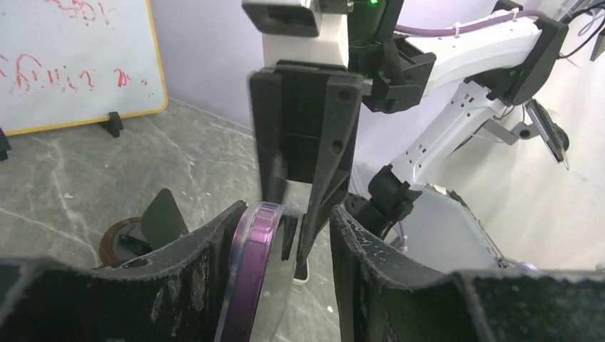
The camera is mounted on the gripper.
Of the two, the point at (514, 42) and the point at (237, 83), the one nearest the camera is the point at (514, 42).
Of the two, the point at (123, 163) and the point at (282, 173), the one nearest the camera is the point at (282, 173).
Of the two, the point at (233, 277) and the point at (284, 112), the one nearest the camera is the point at (233, 277).
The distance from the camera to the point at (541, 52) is 15.4 inches.
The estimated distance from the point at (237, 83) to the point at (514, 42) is 21.3 inches.
